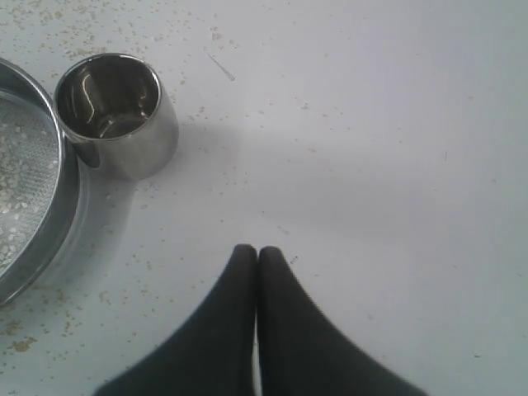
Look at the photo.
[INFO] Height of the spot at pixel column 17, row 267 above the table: 4.2 cm
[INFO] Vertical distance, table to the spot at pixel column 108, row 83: 5.8 cm
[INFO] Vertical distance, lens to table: 30.6 cm
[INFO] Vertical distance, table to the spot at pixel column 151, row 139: 6.2 cm
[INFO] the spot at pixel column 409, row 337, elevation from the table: 0.0 cm
